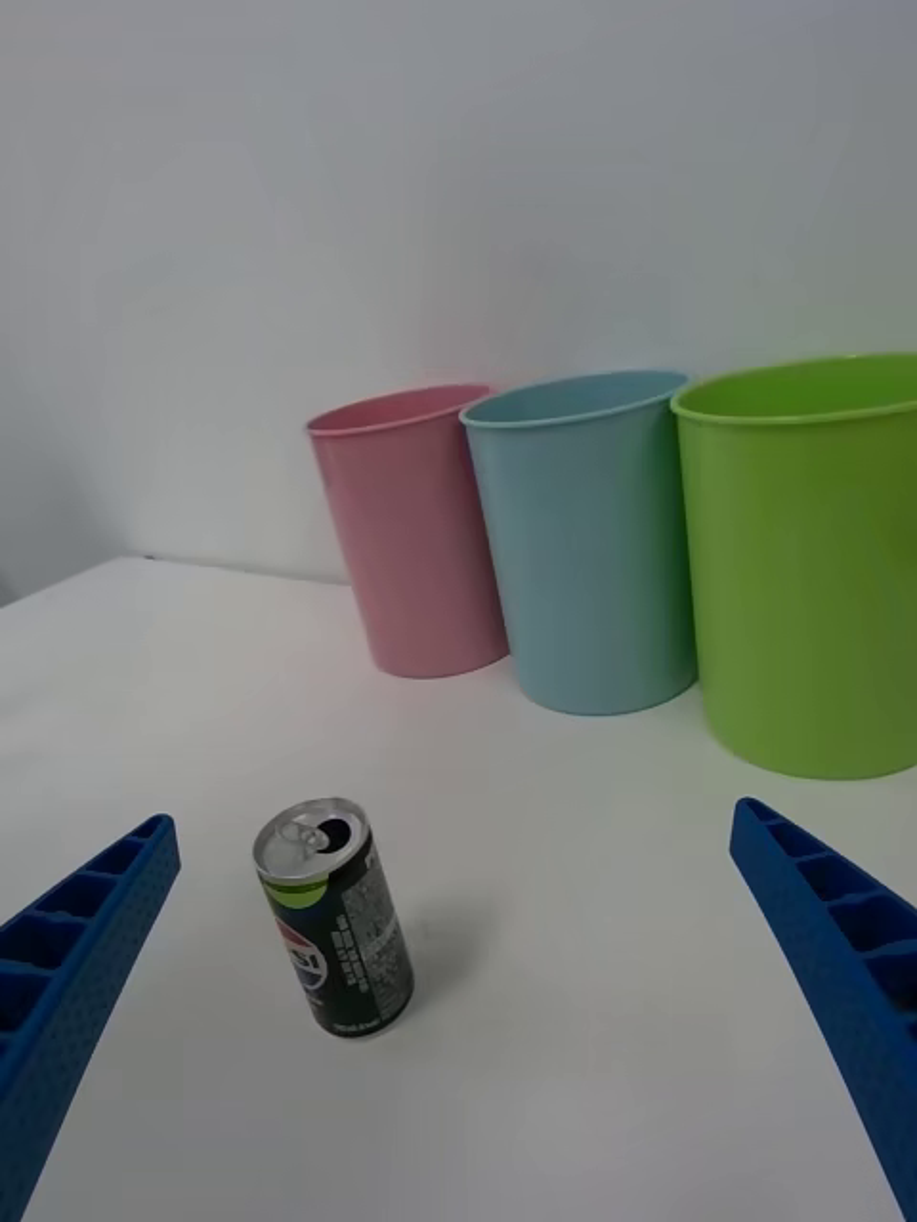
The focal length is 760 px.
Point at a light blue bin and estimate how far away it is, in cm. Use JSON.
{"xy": [583, 510], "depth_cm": 49.0}
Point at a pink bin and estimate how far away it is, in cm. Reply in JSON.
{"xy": [402, 493], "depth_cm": 58.6}
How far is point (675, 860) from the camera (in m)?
0.418
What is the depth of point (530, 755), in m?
0.534
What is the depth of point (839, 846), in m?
0.403
